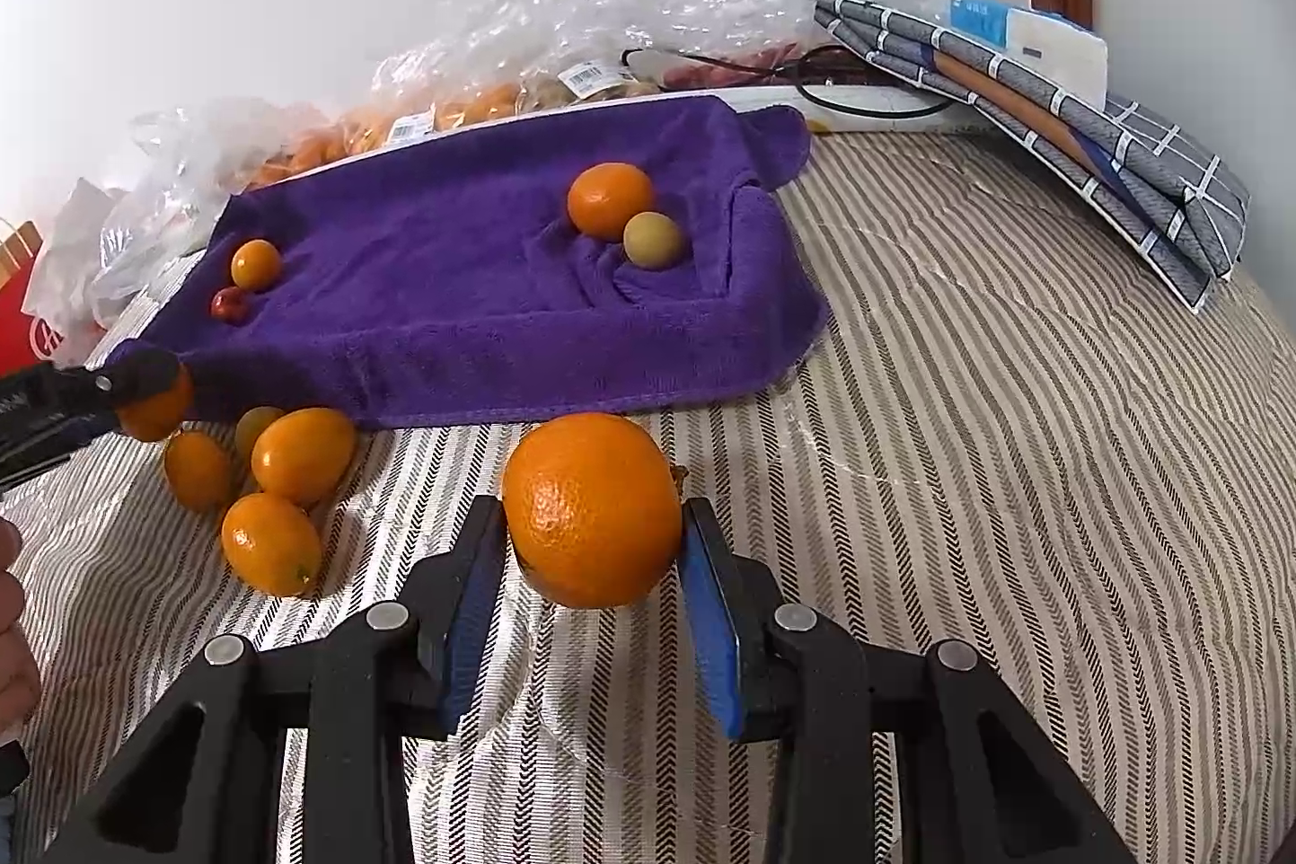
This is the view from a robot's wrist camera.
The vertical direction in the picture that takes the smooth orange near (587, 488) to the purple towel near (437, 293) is up.
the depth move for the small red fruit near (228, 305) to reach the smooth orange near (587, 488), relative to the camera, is closer
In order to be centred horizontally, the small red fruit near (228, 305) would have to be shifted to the right.
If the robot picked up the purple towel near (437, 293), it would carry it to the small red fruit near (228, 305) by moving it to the left in the frame.
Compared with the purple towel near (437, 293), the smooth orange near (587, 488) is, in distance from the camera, closer.
